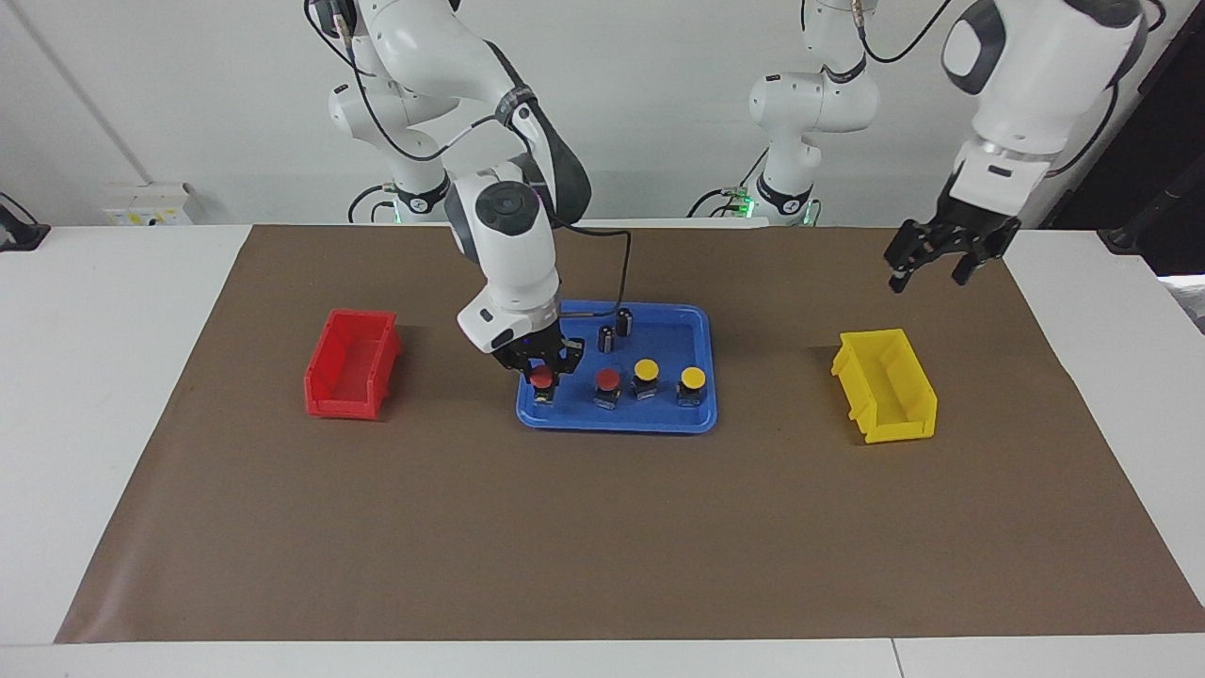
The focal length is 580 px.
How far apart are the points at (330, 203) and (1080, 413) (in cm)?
206.7
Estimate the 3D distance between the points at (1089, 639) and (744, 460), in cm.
51.2
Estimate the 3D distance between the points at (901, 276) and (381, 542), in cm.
80.4
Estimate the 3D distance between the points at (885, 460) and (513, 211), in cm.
72.8
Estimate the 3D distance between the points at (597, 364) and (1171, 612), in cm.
91.3
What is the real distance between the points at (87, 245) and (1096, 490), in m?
1.907
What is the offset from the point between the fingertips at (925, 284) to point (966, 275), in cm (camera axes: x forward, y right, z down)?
-1.3, 4.5, -1.1
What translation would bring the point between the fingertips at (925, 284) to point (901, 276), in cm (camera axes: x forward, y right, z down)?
-3.5, -5.0, -0.7
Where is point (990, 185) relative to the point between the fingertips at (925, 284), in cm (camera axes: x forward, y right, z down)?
-18.6, -4.0, -8.0
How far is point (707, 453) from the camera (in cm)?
94.7
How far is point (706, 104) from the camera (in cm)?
170.2
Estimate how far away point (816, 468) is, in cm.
93.4
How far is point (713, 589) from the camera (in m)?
0.824
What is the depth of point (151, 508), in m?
0.872
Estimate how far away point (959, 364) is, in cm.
105.7
